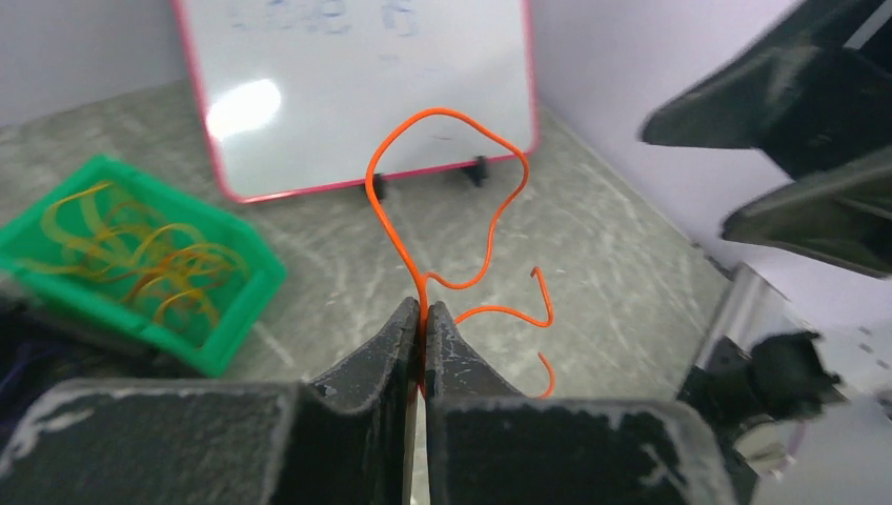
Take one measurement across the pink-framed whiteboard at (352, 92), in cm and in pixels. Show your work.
Physical size ≈ 42.1 cm
Opposite edges: (198, 102), (534, 81)
Apparent size = √((534 - 198)² + (102 - 81)²) = 337 px
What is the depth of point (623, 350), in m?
0.58
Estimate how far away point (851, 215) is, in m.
0.16
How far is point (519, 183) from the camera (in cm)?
67.3
